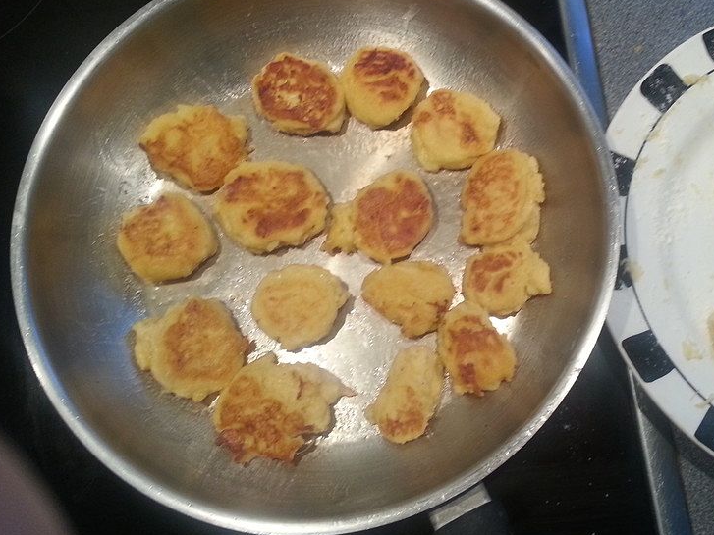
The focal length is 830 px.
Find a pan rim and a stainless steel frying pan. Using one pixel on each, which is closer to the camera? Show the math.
Pan rim: at (354, 518), depth ≈ 35.2 cm
Stainless steel frying pan: at (360, 352), depth ≈ 41.6 cm
Depths: 35.2 < 41.6
Closer to the camera: pan rim
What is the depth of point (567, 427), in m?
0.397
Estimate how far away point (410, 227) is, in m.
0.412
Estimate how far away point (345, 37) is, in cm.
44.2
